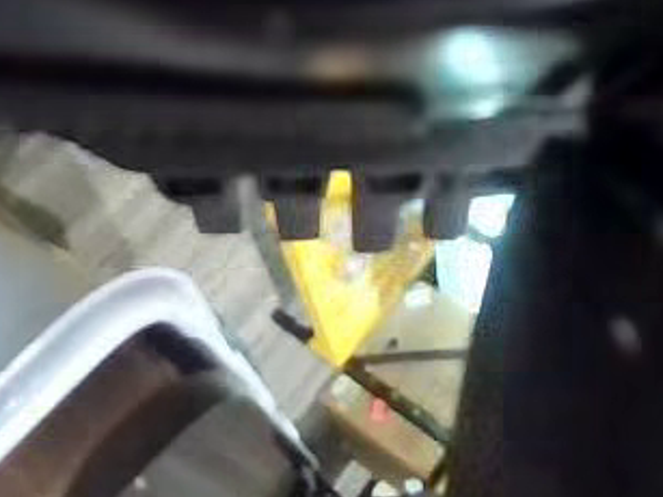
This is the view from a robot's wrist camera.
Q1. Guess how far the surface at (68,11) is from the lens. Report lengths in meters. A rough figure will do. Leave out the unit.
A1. 0.05

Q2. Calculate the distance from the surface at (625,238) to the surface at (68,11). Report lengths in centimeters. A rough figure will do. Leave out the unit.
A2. 4

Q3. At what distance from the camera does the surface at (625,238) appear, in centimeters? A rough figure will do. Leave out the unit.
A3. 5

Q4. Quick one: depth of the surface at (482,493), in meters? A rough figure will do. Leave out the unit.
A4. 0.06

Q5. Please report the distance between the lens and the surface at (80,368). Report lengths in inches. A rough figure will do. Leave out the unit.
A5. 13

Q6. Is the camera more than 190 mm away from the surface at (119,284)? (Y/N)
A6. Y.

